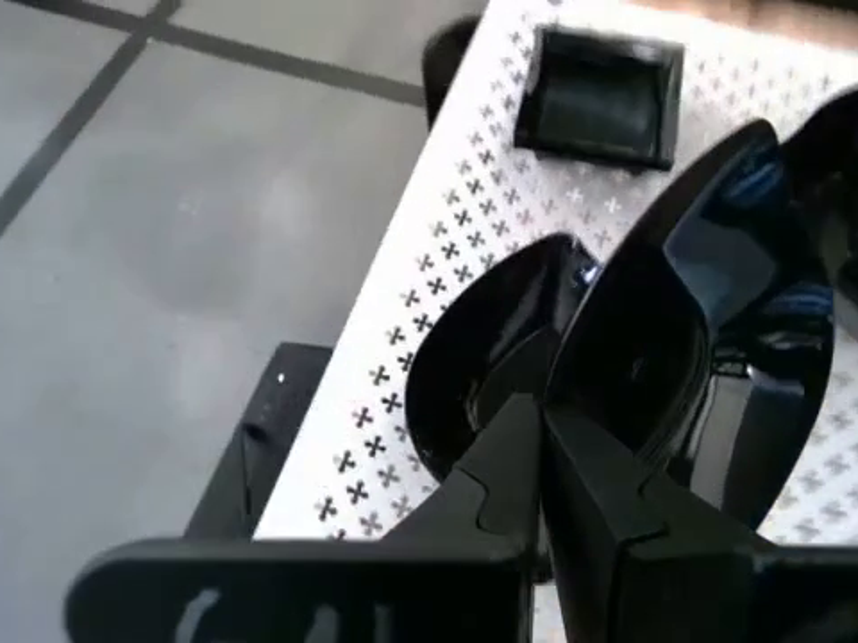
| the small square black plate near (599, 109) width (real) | 0.062 metres |
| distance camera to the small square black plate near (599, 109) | 0.236 metres |
